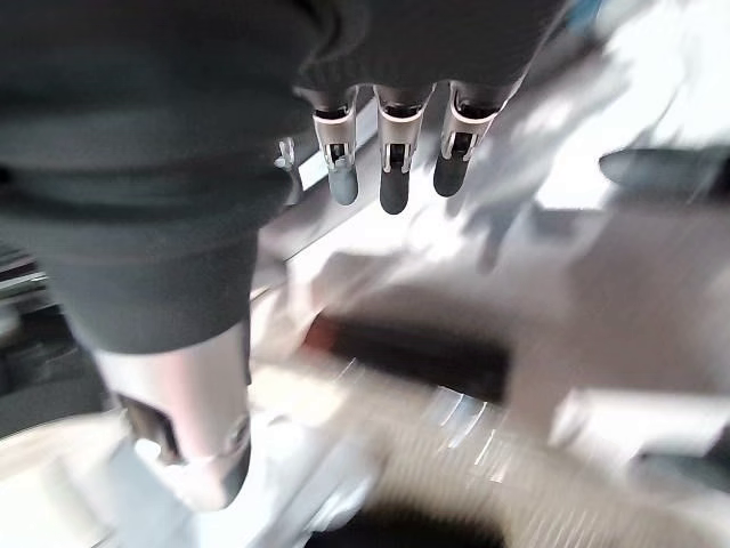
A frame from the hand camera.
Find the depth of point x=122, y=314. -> 61 mm
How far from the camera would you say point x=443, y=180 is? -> 172 mm
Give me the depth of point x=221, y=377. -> 72 mm
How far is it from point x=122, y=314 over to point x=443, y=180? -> 150 mm
